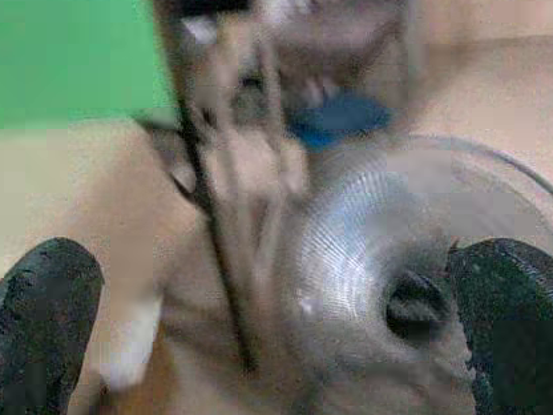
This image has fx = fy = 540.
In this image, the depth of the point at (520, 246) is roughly 9 cm.
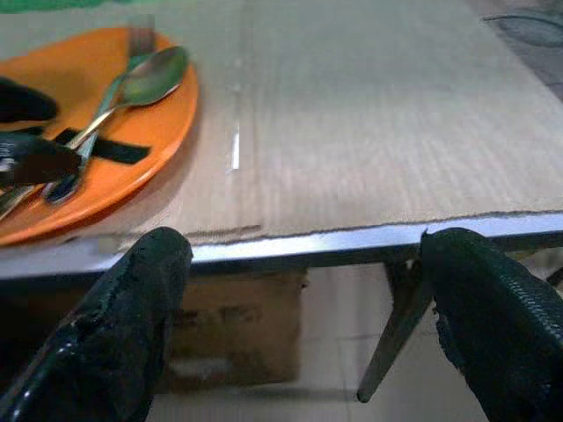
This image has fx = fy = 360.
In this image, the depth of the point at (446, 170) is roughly 22 cm.
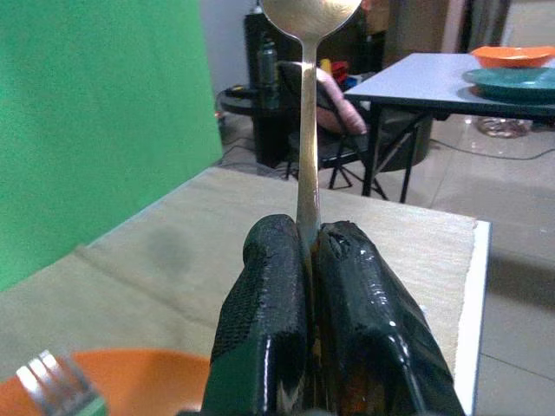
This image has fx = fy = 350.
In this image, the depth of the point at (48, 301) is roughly 31 cm.
